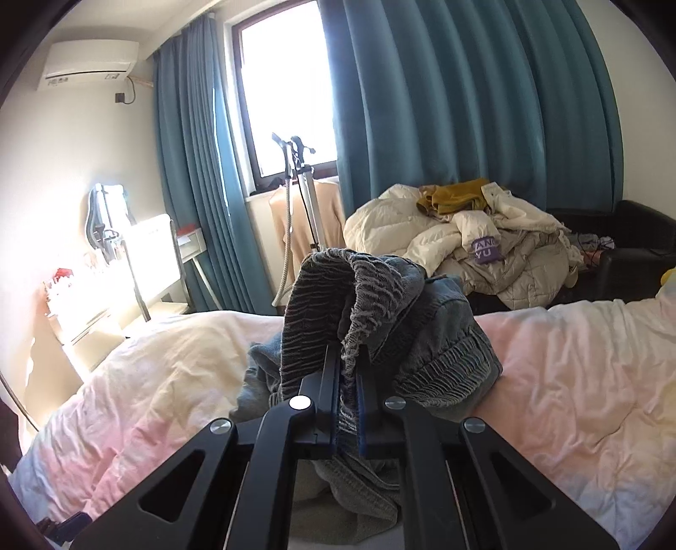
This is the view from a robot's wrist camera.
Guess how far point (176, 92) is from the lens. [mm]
1164 mm.

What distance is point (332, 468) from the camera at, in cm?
12.3 cm.

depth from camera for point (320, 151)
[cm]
139.1 cm.

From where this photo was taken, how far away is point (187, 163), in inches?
55.3 in.

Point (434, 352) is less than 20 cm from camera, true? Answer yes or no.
Yes.

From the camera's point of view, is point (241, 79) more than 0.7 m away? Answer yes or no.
Yes.

